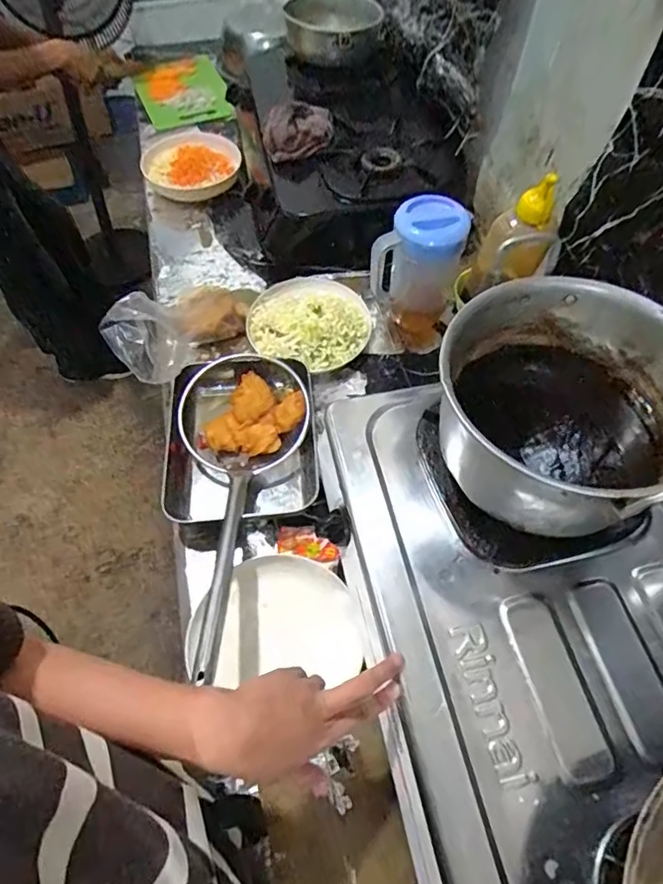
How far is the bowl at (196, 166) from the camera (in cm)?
115.1
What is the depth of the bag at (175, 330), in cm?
81.4
